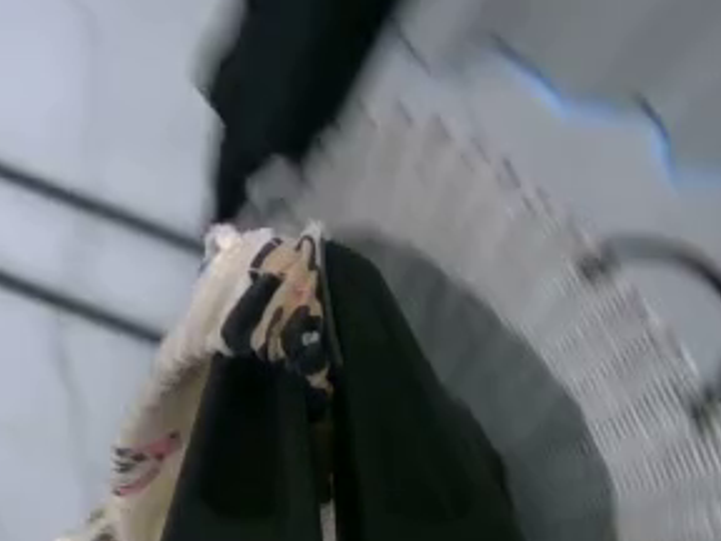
1. which one is more distant the spot at [118, 189] or the spot at [657, 454]
the spot at [118, 189]
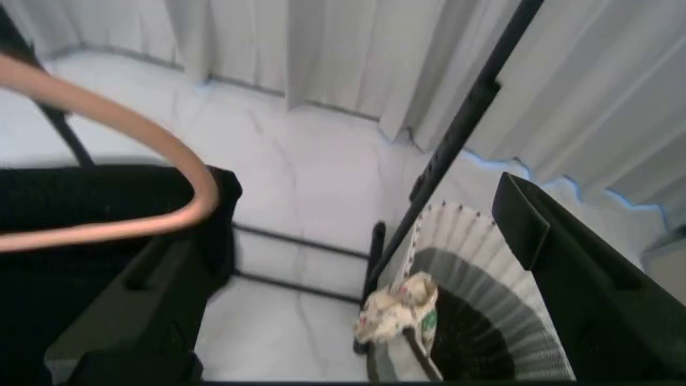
2. which one is more distant the spot at [247, 273] or the spot at [341, 143]
the spot at [341, 143]
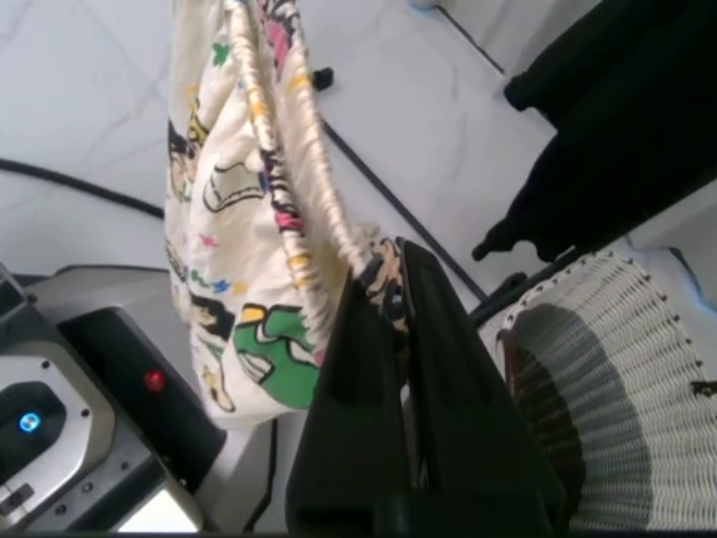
3. which one is more distant the spot at [368, 181] or the spot at [413, 50]
the spot at [413, 50]
